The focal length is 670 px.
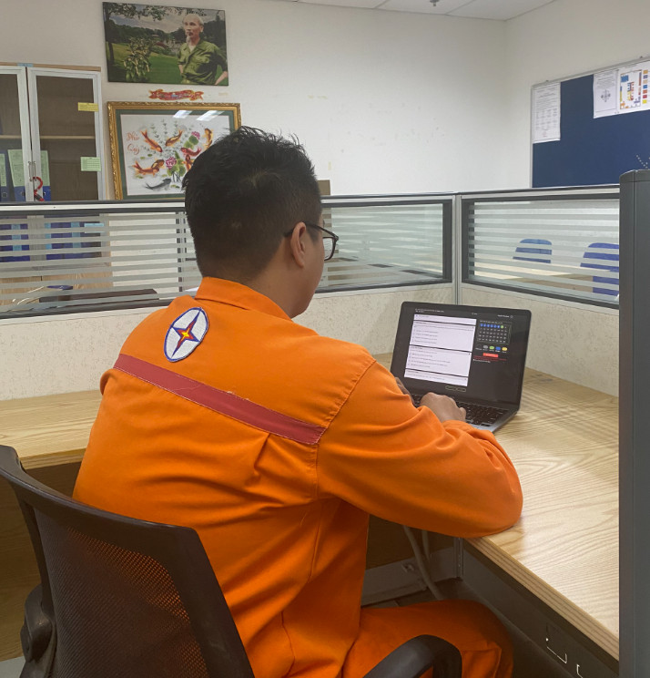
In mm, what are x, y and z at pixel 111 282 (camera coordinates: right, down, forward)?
(-575, -151, 1817)

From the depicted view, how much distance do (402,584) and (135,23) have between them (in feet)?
13.6

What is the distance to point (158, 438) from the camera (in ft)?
2.77

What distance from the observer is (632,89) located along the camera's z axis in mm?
4629

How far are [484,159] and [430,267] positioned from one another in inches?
157

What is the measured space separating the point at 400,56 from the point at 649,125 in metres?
1.97

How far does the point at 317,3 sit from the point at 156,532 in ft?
17.0

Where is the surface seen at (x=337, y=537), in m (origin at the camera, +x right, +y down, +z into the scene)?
(0.02, 0.28, 0.96)

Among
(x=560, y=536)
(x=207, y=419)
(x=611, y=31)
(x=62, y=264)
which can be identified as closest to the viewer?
(x=207, y=419)

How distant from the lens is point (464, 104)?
5.66 metres

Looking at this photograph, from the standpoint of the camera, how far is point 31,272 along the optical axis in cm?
173

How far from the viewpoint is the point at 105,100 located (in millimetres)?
4629

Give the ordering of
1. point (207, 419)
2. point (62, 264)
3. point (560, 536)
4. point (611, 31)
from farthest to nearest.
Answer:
1. point (611, 31)
2. point (62, 264)
3. point (560, 536)
4. point (207, 419)

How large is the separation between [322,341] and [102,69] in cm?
441

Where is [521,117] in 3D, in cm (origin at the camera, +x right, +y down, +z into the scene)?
(166, -187, 570)

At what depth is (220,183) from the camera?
99cm

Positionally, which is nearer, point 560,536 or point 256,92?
point 560,536

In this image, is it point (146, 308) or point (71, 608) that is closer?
point (71, 608)

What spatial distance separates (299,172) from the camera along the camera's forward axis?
3.39ft

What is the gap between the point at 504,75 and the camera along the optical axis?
19.1 ft

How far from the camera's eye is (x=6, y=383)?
1746mm

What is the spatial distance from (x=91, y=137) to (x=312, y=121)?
1.66 meters

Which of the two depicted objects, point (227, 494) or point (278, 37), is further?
point (278, 37)
